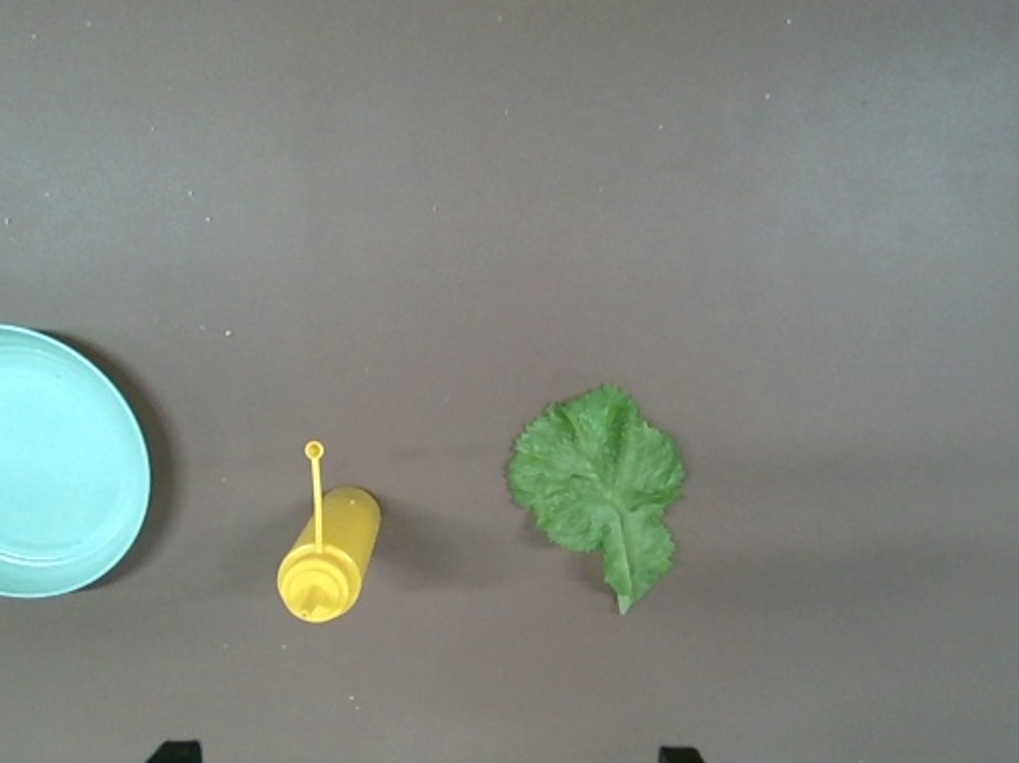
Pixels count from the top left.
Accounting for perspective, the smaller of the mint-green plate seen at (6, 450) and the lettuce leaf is the lettuce leaf.
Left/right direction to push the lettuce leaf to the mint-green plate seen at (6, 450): left.
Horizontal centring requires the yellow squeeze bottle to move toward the right.
